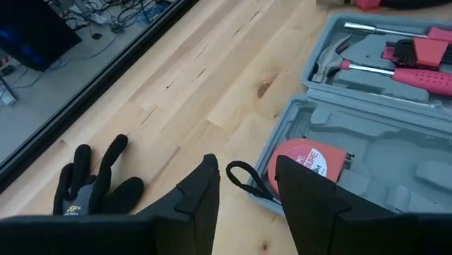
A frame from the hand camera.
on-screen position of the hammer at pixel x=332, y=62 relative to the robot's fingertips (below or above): above
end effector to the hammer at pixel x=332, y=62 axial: 17.0 cm
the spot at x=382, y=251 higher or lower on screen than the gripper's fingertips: lower
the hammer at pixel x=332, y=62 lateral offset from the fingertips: right by 10.7 cm
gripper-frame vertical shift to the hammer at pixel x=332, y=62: up by 3.9 cm
